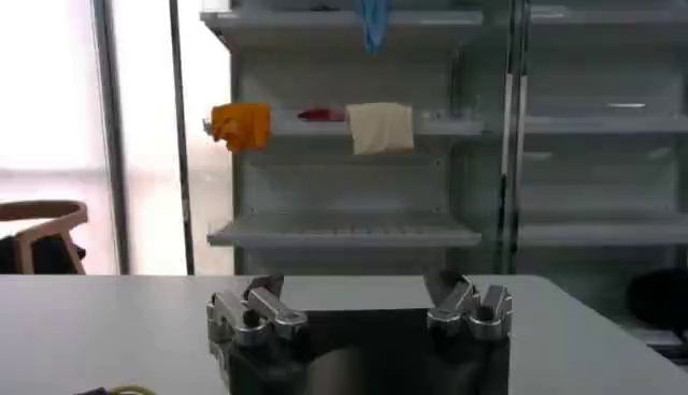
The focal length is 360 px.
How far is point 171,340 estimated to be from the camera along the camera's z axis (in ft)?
1.363

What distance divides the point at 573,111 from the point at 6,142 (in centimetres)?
258.2

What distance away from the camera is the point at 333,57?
1.462 meters

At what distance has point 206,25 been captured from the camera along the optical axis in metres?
1.161

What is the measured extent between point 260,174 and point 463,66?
36.45 inches

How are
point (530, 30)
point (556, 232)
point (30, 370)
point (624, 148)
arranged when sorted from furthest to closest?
point (624, 148) > point (556, 232) > point (530, 30) > point (30, 370)

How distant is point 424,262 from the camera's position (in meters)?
1.516

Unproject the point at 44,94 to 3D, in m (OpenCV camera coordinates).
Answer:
(-1.502, -0.541, 1.743)

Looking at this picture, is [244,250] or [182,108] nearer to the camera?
[182,108]

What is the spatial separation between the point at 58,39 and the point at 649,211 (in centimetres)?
267.7

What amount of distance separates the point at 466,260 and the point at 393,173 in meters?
0.453

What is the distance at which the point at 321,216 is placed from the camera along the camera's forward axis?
142.0 cm

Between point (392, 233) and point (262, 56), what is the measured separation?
912 millimetres

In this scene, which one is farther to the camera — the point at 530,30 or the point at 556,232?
the point at 556,232

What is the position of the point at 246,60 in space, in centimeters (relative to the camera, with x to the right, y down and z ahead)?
(-42.2, -59.8, 147.4)

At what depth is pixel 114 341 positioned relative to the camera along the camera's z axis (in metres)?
0.414

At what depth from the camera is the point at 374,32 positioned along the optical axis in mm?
1092

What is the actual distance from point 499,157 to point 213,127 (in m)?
0.883

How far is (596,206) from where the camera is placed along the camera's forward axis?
137.4 centimetres

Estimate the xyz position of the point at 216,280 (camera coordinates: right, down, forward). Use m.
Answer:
(-0.226, 0.131, 0.608)

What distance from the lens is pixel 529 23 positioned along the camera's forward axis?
3.241ft

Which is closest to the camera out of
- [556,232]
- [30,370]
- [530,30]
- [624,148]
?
[30,370]

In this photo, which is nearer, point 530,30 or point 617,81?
point 530,30
